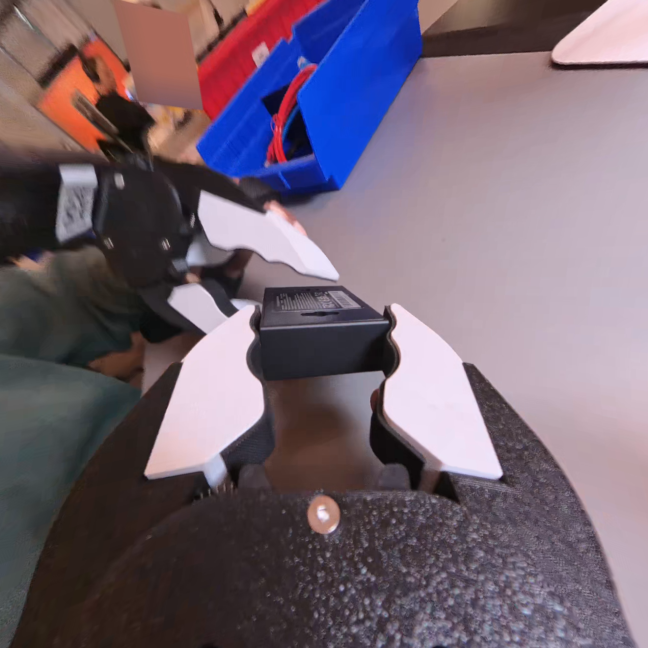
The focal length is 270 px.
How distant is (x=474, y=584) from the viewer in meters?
0.04

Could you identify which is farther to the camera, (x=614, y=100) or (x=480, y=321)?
(x=614, y=100)

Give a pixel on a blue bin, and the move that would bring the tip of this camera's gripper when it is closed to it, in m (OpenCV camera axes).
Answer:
(350, 105), offset (0.030, -0.229, 0.151)

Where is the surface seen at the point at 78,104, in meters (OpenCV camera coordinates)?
(-1.953, -1.741, 2.159)

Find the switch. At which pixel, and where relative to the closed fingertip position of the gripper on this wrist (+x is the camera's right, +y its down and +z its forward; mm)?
(324, 336), offset (1, 13, -34)

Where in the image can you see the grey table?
(491,227)

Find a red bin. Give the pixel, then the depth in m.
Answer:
[238, 66], 0.630 m

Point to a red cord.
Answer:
(284, 119)

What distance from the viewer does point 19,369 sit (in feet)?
0.93

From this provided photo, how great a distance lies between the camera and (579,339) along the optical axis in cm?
13.8

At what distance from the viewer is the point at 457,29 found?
1.201ft

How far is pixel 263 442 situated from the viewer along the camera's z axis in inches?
2.87

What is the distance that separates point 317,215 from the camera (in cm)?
32.2

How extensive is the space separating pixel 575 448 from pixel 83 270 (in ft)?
1.53

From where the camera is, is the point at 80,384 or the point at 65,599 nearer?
the point at 65,599

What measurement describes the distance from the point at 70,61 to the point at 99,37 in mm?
652

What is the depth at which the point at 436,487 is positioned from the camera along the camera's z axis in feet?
0.21

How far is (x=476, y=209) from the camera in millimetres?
210

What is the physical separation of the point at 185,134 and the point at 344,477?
1.28m

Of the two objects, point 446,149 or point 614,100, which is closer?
point 614,100

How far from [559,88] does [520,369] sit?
0.820 ft

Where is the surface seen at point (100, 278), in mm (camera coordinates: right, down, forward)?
(-266, -54, 323)
